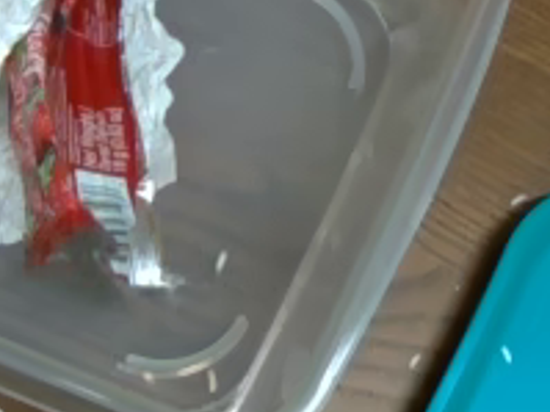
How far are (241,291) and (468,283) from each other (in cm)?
7.9

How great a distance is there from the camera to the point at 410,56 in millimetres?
329

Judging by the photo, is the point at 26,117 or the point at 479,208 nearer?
the point at 26,117

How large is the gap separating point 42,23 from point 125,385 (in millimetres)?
109

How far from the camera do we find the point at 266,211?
0.305 m

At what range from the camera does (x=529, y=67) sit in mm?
339

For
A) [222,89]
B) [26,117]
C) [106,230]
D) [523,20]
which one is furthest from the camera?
[523,20]

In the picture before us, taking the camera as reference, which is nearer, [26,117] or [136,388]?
[26,117]

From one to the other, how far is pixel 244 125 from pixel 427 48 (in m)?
0.075

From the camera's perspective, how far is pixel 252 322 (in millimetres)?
294

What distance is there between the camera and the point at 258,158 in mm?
310

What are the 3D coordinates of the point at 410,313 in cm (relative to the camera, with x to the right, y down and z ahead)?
(4.7, 3.7, 30.4)

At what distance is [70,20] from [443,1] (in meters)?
0.136

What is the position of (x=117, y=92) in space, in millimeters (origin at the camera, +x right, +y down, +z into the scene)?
(-47, -34, 289)

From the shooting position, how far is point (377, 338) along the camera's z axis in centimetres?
30.0

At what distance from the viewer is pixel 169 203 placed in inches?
11.89

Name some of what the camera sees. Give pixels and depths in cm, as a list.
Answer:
- red scrap [81, 73]: 28.1 cm

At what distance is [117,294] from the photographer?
0.292 m
